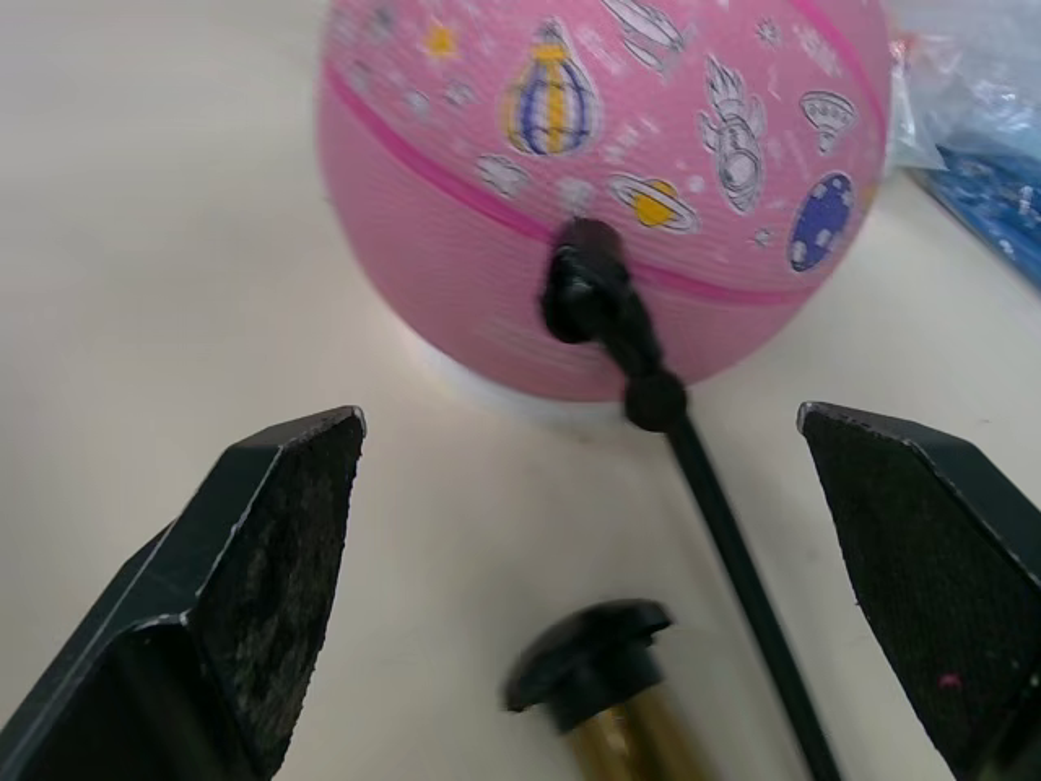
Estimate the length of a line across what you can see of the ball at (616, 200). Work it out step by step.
Physical size: about 14.6 cm
Edge pixels: (332, 200), (871, 200)
Apparent size = 871 - 332 = 539 px
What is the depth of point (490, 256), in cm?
15.6
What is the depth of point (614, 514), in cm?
22.5
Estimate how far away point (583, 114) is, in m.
0.13
